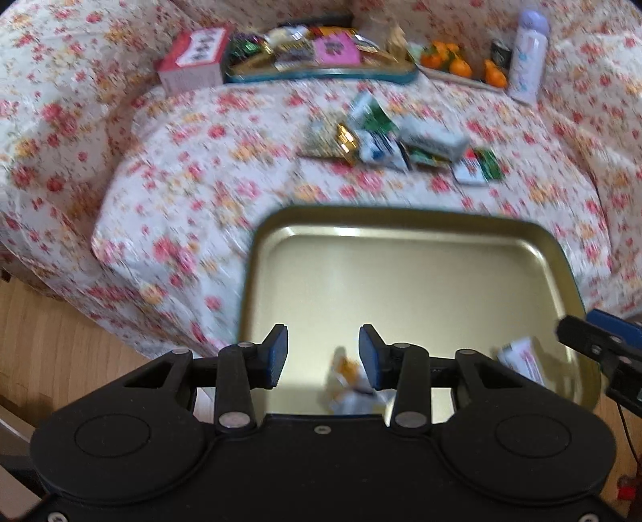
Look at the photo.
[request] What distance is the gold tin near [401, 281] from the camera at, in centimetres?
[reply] about 25.3cm
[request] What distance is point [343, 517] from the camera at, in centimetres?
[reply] about 3.6cm
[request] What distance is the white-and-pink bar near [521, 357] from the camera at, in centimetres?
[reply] about 20.3cm
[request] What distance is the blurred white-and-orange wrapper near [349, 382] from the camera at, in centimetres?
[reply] about 20.6cm
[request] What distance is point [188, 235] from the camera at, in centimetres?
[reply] about 27.0cm
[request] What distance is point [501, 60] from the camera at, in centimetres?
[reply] about 40.9cm
